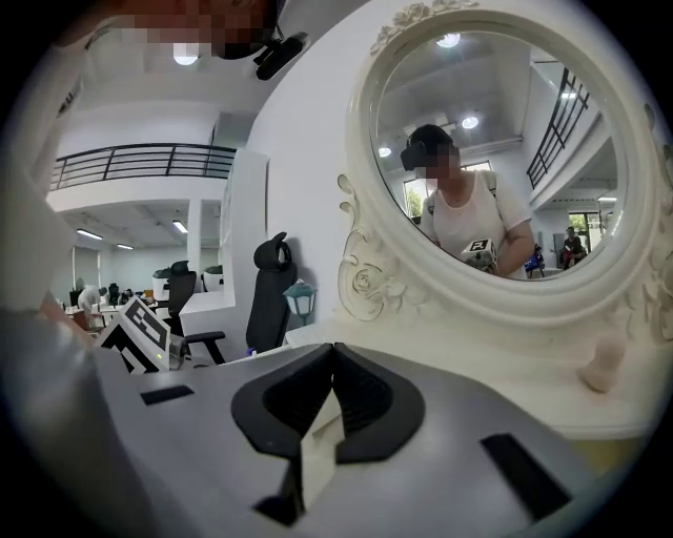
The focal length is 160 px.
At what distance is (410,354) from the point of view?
8.87 inches

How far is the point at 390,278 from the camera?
25.9cm

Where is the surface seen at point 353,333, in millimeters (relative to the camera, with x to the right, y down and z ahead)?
(36, 145, 317)

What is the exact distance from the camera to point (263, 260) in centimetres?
72.5

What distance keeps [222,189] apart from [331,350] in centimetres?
367.9

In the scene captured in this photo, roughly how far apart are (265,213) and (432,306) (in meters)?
1.189

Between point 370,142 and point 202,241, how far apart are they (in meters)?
3.568

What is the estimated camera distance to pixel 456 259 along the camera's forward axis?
18.7cm

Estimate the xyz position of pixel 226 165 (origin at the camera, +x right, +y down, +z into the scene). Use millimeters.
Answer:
(-2441, -2205, 2738)

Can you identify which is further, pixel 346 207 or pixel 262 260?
pixel 262 260

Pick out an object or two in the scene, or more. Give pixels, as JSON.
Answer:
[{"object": "oval mirror", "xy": [494, 157]}]

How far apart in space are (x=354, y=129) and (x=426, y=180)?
0.189 m

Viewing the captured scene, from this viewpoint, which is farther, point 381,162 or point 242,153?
point 242,153

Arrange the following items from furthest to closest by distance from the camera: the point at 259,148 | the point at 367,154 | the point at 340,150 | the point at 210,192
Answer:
the point at 210,192 → the point at 259,148 → the point at 340,150 → the point at 367,154

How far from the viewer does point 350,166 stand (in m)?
0.291

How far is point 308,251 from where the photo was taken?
625 mm

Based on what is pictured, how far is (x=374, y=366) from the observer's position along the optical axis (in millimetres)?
69

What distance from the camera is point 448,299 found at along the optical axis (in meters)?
0.185
